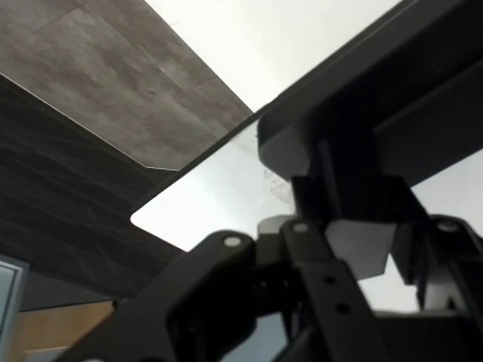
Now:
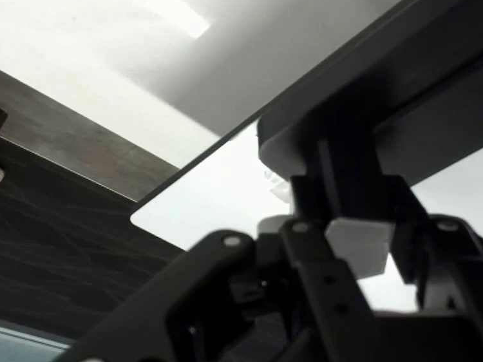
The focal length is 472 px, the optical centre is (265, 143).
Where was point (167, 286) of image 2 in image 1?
on the gripper
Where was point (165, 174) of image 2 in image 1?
[65, 68]
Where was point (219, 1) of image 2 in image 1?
out of view
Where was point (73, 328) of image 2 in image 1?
out of view
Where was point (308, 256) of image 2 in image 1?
on the gripper
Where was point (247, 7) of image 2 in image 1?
out of view
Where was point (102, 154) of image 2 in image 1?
out of view
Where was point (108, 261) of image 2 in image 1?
out of view
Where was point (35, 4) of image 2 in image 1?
out of view
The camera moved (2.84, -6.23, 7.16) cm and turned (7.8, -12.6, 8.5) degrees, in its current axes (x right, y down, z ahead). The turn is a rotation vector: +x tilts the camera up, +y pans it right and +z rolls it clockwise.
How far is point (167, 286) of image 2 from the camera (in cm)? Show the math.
In image 1: it moves with the camera, so can't triangulate
Estimated depth: about 10.3 cm
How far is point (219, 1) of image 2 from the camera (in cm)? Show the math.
In image 1: out of view, so can't triangulate
Estimated depth: about 19.8 cm
